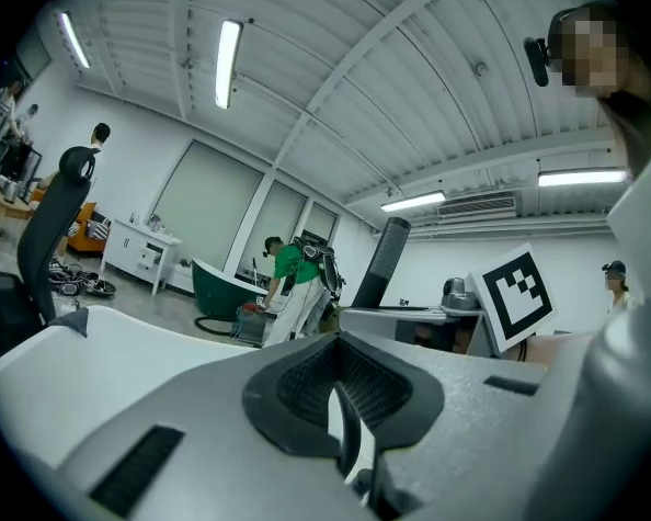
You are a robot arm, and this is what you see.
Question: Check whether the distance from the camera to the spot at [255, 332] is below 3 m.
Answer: yes

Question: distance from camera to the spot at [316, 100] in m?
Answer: In camera coordinates, the spot at [316, 100] has a depth of 1.37 m.

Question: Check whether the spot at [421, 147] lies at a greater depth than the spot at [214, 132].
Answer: no

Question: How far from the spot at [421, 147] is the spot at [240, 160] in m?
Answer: The actual distance between the spot at [240, 160] and the spot at [421, 147] is close to 3.08 m.

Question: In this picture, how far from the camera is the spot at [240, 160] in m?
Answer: The spot at [240, 160] has a depth from the camera of 2.67 m.

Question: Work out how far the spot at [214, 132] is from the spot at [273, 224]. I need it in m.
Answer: A string stretched from the spot at [214, 132] to the spot at [273, 224] would measure 2.07 m.

